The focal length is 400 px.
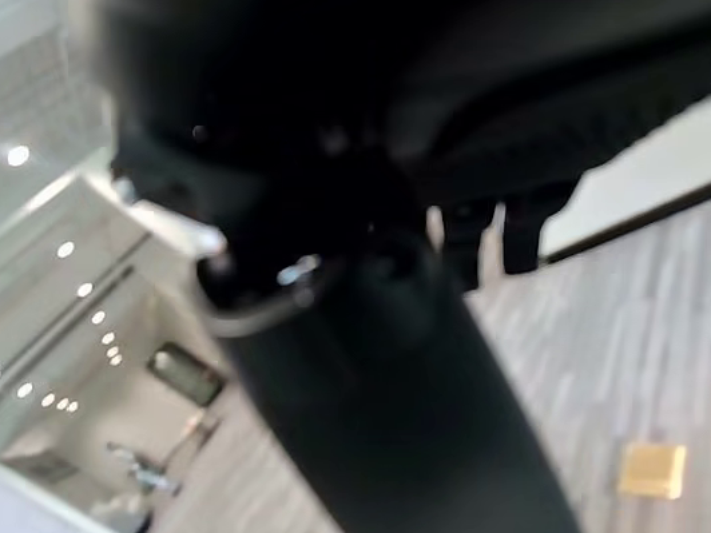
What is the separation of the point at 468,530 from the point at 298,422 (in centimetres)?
4.3

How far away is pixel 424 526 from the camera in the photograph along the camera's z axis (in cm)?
8.0

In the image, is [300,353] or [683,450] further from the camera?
[683,450]

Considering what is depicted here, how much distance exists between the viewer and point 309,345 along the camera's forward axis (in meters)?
0.067

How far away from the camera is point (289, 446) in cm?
7.3

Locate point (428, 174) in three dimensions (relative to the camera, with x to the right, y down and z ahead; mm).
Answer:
(13, -17, 75)

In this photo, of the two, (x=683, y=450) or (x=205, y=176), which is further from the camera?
(x=683, y=450)

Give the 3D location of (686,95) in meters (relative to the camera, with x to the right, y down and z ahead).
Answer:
(0.053, -0.027, 0.064)

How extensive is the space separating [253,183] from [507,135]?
0.043 metres

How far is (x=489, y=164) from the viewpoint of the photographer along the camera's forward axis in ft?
0.242

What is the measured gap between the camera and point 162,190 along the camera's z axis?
7.0 centimetres

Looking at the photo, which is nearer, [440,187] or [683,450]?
[440,187]

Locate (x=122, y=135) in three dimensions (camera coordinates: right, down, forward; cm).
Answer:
(-3.5, -2.0, 6.3)

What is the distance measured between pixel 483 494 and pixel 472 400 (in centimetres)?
2.2

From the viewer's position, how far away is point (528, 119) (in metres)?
0.066

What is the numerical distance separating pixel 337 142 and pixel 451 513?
0.246 ft

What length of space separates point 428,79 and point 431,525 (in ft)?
0.274

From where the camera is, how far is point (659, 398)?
879 mm

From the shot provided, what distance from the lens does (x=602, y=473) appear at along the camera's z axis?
0.849 metres

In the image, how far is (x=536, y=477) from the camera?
0.262ft
